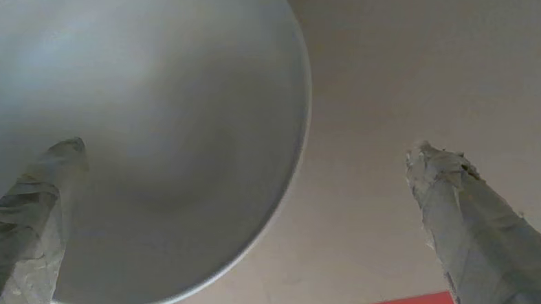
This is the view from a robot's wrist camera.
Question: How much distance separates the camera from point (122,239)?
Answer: 14.6 cm.

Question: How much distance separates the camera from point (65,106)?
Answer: 15.9 cm.

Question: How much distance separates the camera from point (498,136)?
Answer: 16.7 cm.

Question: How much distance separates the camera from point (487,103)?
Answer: 16.9 cm.

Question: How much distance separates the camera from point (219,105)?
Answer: 16.9 cm.

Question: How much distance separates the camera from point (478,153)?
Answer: 16.7 cm.

